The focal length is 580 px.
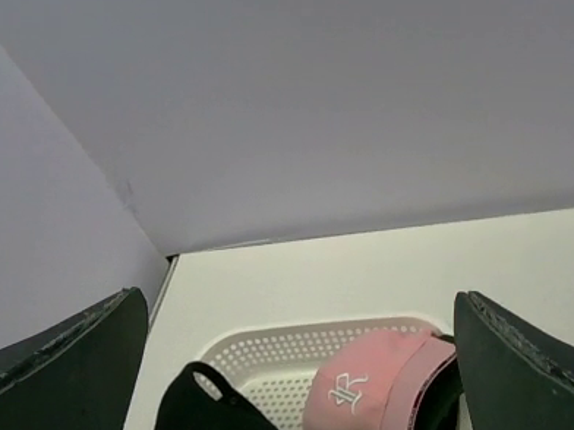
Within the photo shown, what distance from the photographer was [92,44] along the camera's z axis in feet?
2.58

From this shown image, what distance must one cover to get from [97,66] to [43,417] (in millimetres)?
786

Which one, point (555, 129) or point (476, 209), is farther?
point (476, 209)

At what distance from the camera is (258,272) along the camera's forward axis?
0.96m

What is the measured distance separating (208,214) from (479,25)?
53.0 centimetres

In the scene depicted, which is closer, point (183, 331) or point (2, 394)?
point (2, 394)

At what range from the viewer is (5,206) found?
2.529 ft

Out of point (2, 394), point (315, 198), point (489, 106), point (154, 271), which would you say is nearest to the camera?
point (2, 394)

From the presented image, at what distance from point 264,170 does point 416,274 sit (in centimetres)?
28.1

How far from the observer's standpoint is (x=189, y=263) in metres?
1.04

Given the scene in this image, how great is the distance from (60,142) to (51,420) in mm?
851

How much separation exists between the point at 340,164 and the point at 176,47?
11.11 inches

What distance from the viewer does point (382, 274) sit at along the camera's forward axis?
0.86m

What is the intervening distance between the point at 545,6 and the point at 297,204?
46.0 cm

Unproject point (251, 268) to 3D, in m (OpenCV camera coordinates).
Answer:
(-0.059, 0.090, 0.975)

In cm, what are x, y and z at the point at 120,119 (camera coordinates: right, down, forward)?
(-24.5, -14.1, 87.2)

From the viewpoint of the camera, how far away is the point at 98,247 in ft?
3.06

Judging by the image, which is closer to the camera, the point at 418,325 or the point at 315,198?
the point at 418,325

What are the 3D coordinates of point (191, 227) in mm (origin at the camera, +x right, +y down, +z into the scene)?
(-167, 22, 1024)

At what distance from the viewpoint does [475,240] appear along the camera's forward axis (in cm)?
84.6

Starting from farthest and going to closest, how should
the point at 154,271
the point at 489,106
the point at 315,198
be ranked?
the point at 154,271
the point at 315,198
the point at 489,106

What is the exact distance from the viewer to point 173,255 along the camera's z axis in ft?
3.58

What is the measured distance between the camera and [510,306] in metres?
0.74
